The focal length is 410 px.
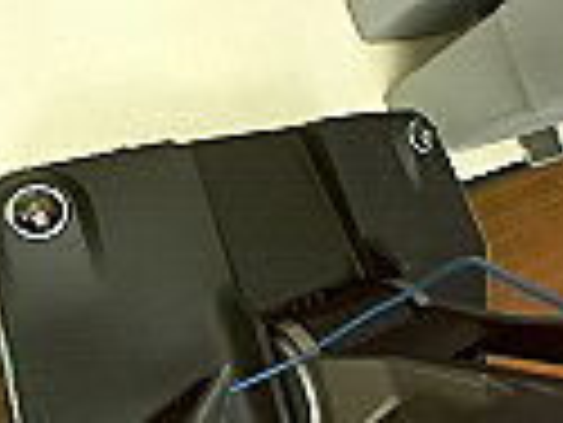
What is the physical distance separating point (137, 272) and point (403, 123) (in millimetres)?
459

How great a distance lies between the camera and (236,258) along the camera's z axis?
20.11 inches

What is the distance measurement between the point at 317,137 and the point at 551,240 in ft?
3.629

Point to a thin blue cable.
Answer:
[385, 308]

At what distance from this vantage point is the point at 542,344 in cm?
31.4

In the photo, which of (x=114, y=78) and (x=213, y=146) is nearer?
(x=213, y=146)

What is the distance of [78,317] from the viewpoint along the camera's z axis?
0.412 m

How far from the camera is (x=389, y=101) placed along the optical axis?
98.1 centimetres

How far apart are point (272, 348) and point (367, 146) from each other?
13.28 inches

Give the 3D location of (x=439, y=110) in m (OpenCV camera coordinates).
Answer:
(0.336, -0.216, 0.863)

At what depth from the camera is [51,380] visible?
0.393 meters

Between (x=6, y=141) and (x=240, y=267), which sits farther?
(x=6, y=141)

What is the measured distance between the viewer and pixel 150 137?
76.6 centimetres

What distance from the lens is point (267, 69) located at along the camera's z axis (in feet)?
2.970

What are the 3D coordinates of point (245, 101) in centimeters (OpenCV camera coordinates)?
(-7.6, -23.4, 86.8)

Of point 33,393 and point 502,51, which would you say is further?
point 502,51

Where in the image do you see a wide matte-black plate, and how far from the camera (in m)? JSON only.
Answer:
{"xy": [191, 249], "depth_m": 0.464}

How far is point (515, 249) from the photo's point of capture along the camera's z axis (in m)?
1.240

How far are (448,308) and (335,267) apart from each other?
0.179 metres
